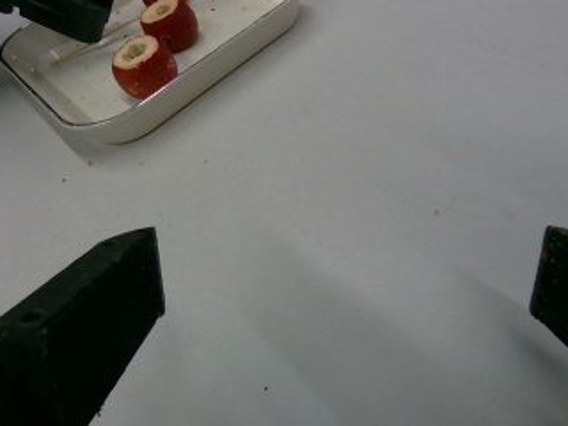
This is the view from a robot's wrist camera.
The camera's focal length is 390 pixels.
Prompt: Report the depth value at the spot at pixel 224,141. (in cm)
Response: 17.3 cm

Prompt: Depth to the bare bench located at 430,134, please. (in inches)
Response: 5.8 in

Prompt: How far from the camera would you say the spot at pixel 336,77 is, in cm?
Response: 18.0 cm

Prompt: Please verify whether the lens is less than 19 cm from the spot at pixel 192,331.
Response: yes

